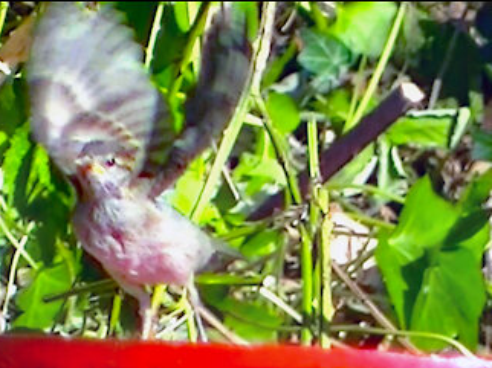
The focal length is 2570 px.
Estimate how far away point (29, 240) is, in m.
1.33
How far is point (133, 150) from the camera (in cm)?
117.7
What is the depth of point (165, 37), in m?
1.41
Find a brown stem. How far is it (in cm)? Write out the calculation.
Pixel: (352, 142)
Edge pixels: (249, 219), (417, 87)
Span in the image = sqrt((417 - 249)^2 + (219 - 87)^2) = 214 px
Real span: about 11.5 cm
Depth = focal length * real span / span in the image = 2570 * 11.5 / 214 = 138.1 cm
